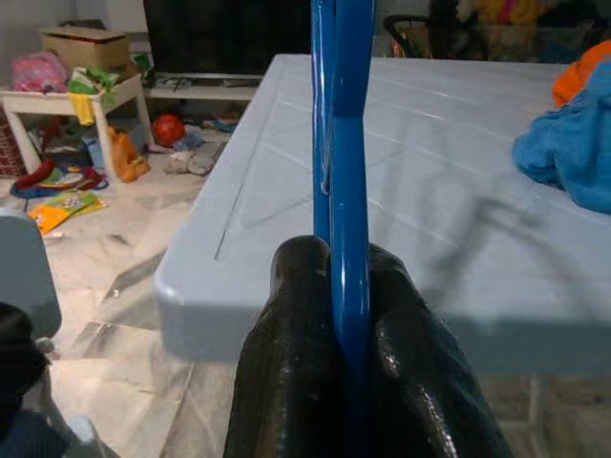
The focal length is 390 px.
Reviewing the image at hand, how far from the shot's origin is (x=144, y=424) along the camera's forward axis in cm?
88.1

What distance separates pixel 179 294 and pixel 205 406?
856 mm

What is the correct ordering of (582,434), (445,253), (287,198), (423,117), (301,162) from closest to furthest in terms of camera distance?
(445,253), (287,198), (301,162), (423,117), (582,434)

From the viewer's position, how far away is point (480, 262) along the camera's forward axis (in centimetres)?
21.8

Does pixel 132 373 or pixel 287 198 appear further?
pixel 132 373

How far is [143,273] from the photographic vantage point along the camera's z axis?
4.311 ft

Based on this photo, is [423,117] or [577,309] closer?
[577,309]

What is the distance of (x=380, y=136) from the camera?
1.294 ft

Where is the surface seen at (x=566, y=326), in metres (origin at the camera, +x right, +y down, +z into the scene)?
(0.122, 0.047, 0.185)

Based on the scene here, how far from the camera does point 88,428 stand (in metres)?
0.589

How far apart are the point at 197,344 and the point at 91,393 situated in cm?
95.1

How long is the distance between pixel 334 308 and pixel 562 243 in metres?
0.231

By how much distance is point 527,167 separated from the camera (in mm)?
317

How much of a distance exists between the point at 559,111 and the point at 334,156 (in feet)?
1.145

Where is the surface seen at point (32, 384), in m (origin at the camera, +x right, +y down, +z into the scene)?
(-0.219, 0.125, 0.309)

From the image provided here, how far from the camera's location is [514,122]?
1.506ft

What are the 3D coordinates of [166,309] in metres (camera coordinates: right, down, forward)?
(-0.068, 0.039, 0.185)

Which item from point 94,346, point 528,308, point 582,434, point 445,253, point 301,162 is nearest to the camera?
point 528,308

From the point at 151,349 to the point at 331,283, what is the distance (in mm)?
1124

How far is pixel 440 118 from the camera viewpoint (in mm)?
458

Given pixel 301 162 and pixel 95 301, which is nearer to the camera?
pixel 301 162

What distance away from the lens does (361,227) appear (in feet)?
0.234

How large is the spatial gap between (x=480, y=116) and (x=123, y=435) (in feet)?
3.092
